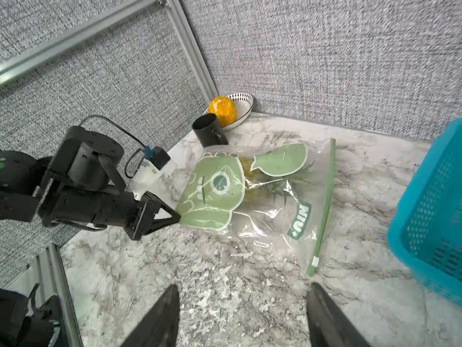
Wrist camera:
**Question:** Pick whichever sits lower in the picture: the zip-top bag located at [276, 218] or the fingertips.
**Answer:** The fingertips are lower in the picture.

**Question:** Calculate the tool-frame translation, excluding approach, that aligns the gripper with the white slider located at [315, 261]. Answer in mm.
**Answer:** You'd move 120 millimetres right and 198 millimetres down.

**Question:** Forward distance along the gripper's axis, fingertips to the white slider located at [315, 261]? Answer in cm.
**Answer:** I'd say 20.3 centimetres.

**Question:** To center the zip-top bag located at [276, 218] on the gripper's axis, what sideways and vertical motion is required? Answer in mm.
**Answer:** Shift 59 millimetres right and 162 millimetres down.

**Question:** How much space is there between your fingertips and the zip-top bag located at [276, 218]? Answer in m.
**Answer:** Looks like 0.319 metres.

